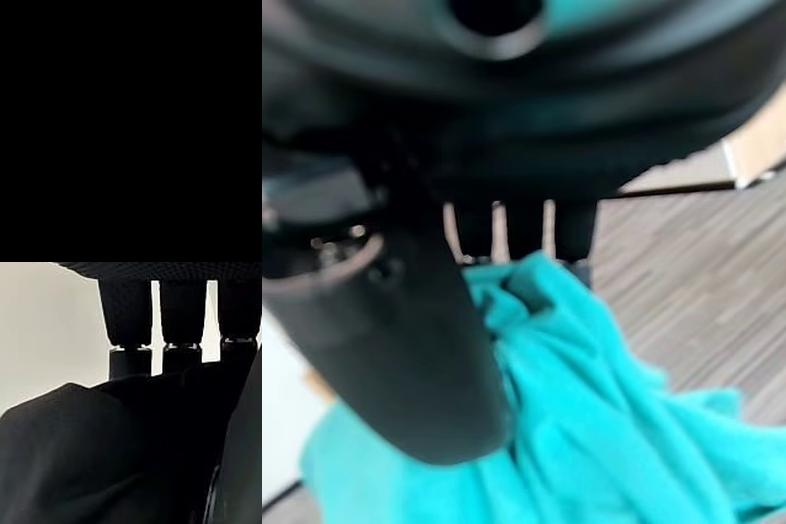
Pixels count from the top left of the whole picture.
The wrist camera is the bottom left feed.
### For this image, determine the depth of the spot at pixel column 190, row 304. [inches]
Around 5.2 in.

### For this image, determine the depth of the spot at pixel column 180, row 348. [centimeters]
14.0 cm.

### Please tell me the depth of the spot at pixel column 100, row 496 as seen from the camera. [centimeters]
9.6 cm or so.

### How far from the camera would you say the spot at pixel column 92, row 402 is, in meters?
The camera is 0.106 m from the spot at pixel column 92, row 402.

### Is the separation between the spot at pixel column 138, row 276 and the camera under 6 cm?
no

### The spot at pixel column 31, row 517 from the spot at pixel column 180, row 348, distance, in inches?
I'd say 3.0 in.

